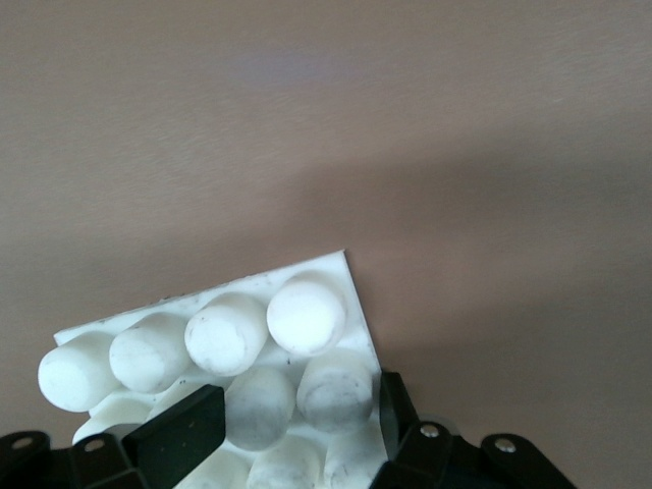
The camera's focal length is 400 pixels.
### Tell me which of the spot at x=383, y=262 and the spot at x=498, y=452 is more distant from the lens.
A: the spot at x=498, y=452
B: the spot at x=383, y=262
B

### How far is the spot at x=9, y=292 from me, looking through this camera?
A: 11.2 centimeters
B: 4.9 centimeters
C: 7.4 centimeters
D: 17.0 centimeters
D

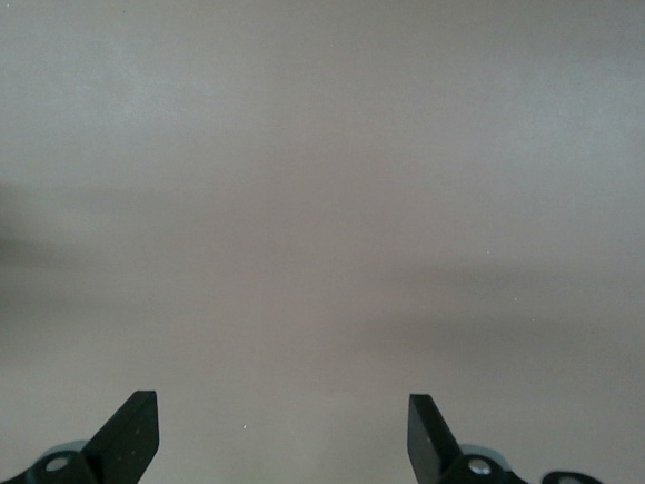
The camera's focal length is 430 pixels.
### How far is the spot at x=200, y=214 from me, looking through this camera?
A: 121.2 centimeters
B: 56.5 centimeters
B

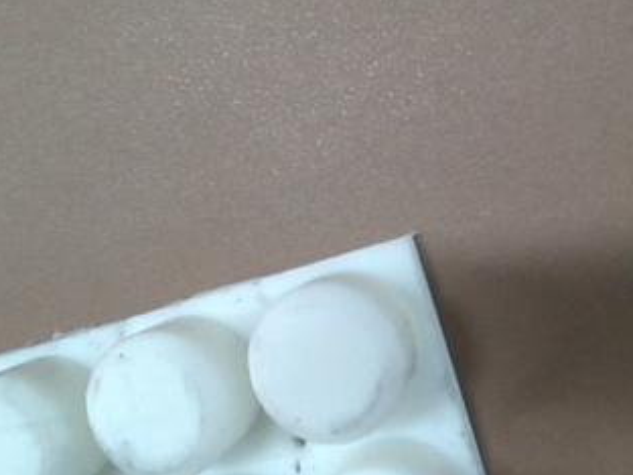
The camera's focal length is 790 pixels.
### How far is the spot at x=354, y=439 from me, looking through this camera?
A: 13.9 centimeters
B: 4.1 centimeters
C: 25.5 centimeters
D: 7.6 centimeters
A

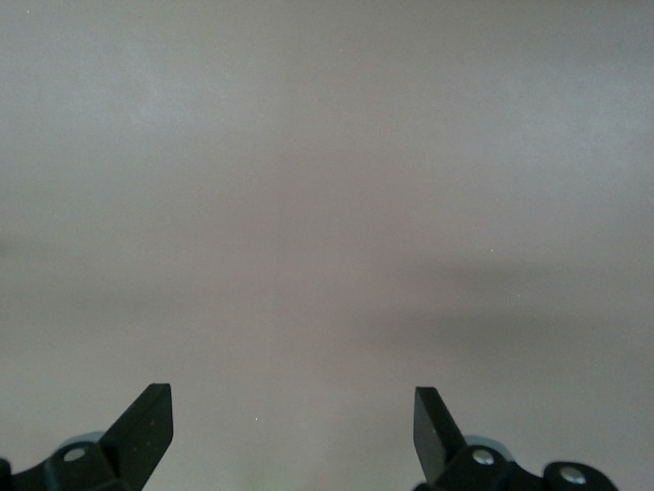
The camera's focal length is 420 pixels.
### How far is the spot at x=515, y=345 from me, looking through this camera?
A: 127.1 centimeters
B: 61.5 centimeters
B

